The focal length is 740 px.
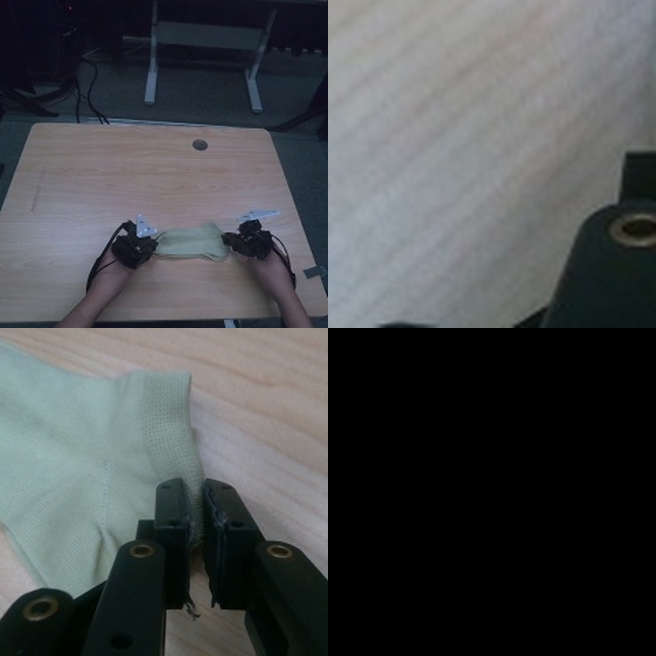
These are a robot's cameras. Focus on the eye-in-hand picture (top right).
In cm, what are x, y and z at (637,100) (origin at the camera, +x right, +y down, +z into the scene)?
(2.5, -1.1, 12.8)

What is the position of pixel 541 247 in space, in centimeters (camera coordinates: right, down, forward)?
(0.8, 1.3, 12.3)

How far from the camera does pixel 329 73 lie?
0.140 metres

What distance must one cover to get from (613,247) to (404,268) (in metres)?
0.061

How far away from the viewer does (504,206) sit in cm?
12.7

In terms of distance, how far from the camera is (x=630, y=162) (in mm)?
91

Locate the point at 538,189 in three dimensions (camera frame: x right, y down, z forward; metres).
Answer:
(0.008, 0.004, 0.126)

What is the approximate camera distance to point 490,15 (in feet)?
0.454

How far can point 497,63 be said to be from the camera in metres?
0.135

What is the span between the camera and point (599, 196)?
0.124 metres

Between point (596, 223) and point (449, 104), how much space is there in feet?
0.210

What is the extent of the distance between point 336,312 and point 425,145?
1.16 inches

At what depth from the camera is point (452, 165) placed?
0.130 metres

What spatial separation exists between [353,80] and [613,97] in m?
0.046

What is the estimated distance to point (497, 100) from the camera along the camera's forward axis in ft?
0.435

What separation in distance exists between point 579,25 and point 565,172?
0.092 feet

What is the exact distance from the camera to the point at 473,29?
13.8 cm
